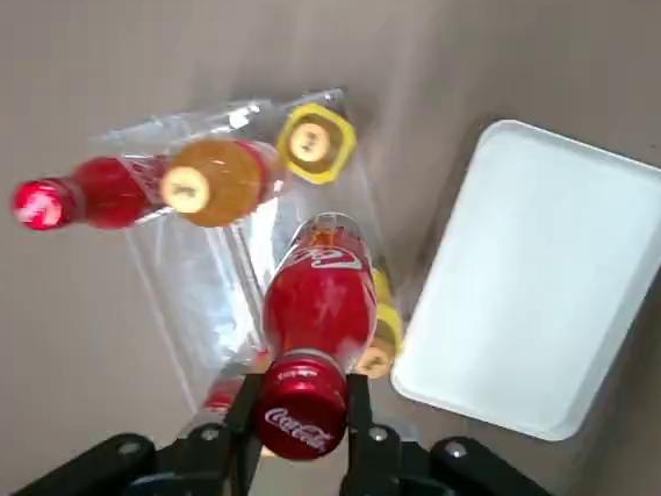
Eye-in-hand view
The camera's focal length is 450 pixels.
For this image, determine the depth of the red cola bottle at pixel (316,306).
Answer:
Around 17.2 cm
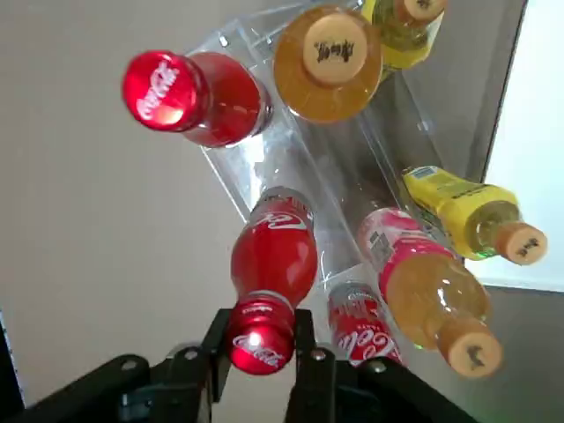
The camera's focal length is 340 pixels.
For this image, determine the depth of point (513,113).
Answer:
Around 42.3 cm
